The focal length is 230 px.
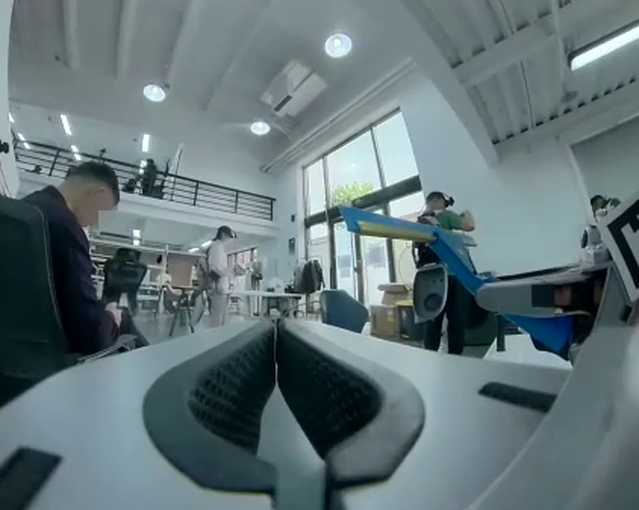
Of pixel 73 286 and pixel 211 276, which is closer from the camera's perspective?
pixel 73 286

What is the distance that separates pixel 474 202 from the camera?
3.412m

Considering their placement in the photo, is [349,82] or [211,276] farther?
[349,82]

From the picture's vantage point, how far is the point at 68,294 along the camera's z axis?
1.149 feet

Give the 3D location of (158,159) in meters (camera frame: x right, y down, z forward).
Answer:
(-4.388, -2.516, 4.897)

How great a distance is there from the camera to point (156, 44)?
115.13 inches

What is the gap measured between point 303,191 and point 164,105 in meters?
4.729

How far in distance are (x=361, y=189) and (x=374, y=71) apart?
111.40 inches

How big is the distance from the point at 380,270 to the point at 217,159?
5333 mm

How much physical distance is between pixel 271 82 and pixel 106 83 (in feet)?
14.162

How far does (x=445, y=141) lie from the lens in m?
3.708

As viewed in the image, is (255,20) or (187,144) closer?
(255,20)

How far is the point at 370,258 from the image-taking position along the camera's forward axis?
5.167 m

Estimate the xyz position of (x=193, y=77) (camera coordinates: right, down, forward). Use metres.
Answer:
(-3.012, -4.324, 3.985)

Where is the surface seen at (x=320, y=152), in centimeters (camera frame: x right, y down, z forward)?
(8.7, -288.5, 604.2)

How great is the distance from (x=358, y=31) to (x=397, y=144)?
260.0cm

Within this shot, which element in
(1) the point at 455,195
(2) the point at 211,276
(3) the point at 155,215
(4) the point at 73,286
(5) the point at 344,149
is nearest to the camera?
(4) the point at 73,286

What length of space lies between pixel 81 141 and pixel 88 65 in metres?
2.015

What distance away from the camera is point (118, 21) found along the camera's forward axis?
2035 mm

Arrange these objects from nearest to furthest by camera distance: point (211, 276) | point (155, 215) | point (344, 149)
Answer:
point (211, 276), point (155, 215), point (344, 149)

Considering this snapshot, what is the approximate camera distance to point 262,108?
5304 mm

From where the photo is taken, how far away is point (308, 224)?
650.8 centimetres

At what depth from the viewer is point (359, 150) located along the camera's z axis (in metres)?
5.467
